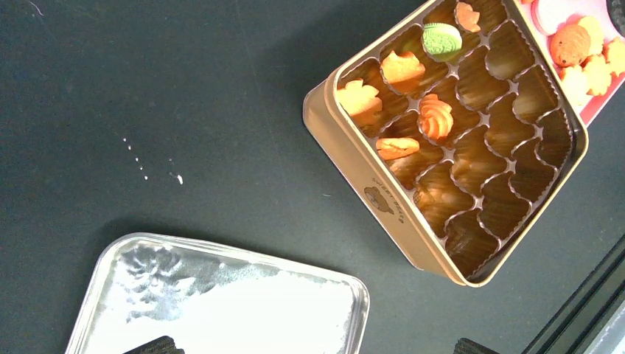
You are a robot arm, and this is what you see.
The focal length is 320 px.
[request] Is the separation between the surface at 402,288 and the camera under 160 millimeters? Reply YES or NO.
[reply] NO
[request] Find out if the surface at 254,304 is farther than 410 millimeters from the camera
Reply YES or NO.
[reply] NO
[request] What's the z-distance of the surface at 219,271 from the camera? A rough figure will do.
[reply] 212 millimeters
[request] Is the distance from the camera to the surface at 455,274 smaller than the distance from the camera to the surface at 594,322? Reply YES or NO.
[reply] YES
